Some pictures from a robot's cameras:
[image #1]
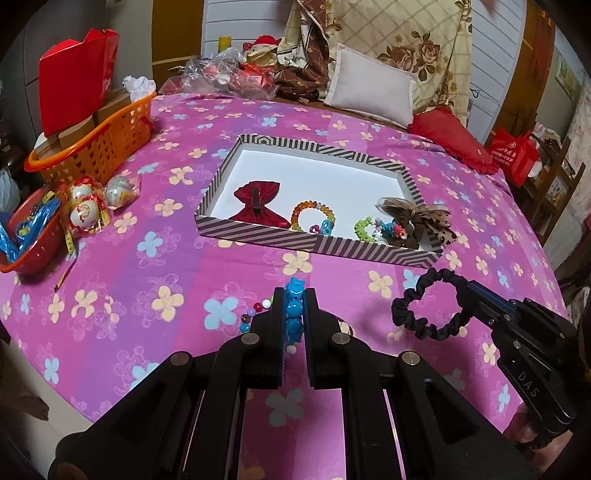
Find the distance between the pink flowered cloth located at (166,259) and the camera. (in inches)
Its depth is about 9.7 inches.

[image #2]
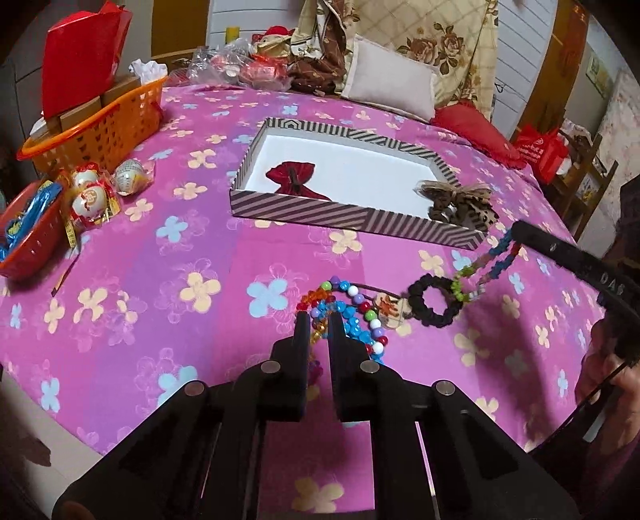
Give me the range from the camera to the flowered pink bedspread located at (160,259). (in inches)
8.3 inches.

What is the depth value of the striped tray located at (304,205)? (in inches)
Its depth is about 9.7 inches.

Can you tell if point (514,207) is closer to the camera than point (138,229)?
No.

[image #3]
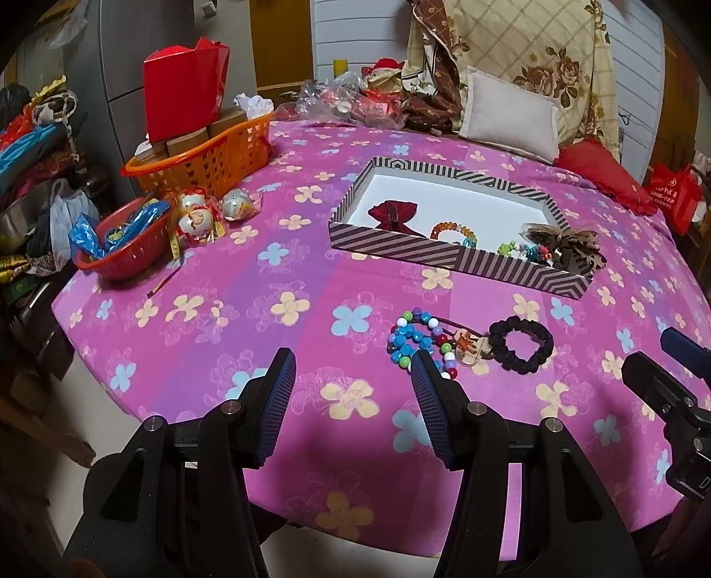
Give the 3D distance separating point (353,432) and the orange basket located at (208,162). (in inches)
Best guess: 17.0 inches.

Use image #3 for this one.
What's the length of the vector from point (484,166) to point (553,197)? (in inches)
I'd say 6.8 inches.

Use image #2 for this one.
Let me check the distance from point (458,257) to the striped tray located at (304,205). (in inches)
approx 8.2 inches

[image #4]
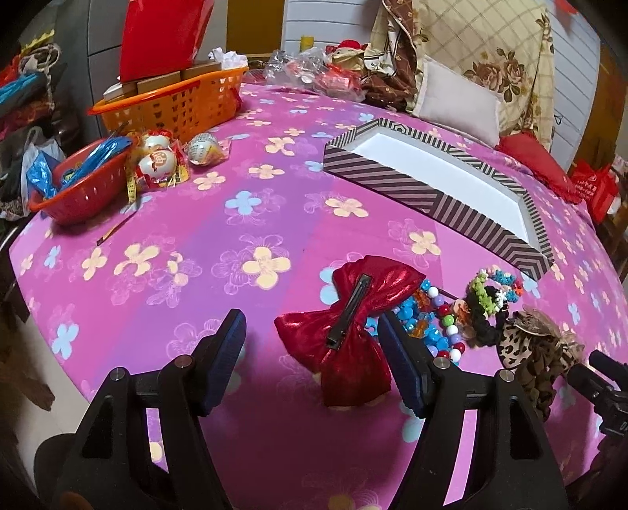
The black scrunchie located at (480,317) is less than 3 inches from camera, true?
No.

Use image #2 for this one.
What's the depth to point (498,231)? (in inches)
I'd say 13.9 inches.

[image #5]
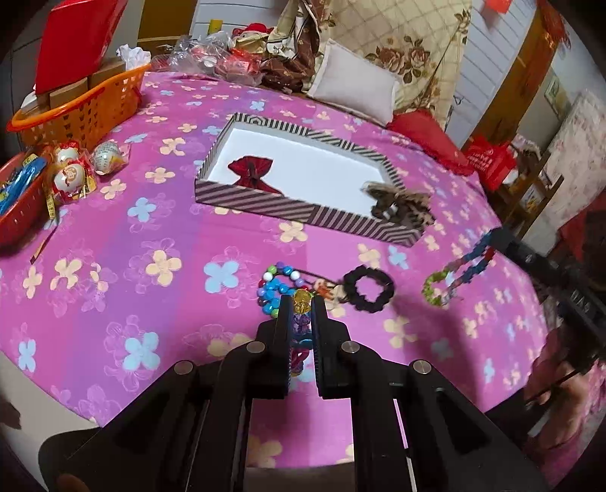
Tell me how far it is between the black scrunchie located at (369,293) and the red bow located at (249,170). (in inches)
8.8 inches

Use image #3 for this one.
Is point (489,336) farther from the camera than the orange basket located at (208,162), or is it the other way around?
I'd go with the orange basket located at (208,162).

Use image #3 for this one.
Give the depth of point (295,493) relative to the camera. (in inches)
Around 5.9 inches.

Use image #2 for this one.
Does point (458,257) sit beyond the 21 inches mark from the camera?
No.

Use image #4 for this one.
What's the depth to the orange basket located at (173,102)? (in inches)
Approximately 10.3 inches.

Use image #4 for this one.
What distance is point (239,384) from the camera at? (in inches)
About 5.1 inches from the camera.

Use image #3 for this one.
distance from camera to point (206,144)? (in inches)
The depth is 13.2 inches.

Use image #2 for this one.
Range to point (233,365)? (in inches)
That's 6.6 inches.

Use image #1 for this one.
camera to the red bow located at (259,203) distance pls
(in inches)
It's 11.5 inches away.

